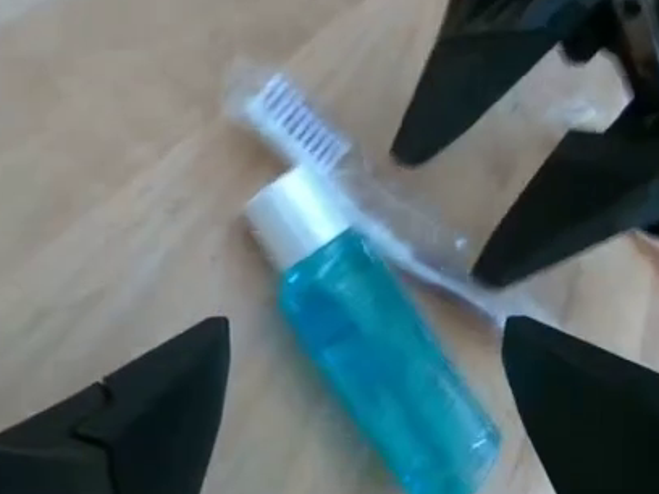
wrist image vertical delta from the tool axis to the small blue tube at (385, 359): Down 15 mm
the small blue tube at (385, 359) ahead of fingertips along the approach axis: 14 mm
